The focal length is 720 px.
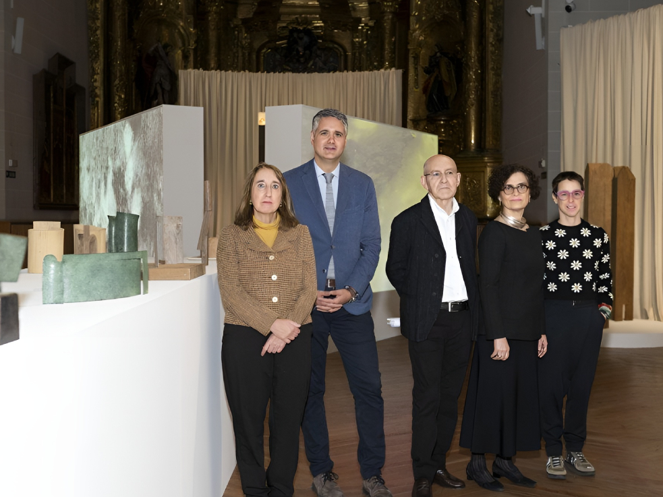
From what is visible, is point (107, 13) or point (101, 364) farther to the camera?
point (107, 13)

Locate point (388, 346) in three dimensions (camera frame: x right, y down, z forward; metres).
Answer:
(0.55, 0.95, 6.97)

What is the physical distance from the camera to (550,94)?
959cm

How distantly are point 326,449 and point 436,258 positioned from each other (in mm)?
984

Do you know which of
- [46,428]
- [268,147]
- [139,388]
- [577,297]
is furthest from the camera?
[268,147]

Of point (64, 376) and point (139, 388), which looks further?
point (139, 388)

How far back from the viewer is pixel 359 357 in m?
3.11

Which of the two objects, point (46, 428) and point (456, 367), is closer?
point (46, 428)

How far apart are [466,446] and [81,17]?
1093 cm

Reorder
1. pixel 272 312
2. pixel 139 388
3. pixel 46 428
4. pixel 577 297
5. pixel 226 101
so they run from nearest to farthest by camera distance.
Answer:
pixel 46 428
pixel 139 388
pixel 272 312
pixel 577 297
pixel 226 101

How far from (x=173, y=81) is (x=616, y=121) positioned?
7.81 meters

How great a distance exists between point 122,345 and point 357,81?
10205 millimetres

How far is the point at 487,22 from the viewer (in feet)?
40.0

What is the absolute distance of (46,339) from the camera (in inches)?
51.8

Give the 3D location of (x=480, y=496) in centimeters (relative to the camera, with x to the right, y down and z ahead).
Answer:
(66, 110, 320)

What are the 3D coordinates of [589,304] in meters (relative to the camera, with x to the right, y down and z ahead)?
(1.24, 0.27, 3.47)

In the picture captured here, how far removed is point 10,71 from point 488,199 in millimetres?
7542

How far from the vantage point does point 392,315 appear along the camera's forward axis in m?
7.74

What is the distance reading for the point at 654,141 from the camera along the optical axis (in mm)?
8076

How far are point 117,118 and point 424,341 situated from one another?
10269 millimetres

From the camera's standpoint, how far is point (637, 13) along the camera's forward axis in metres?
8.22

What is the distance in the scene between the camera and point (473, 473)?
334 centimetres

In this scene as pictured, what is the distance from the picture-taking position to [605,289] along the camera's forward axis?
3492 mm
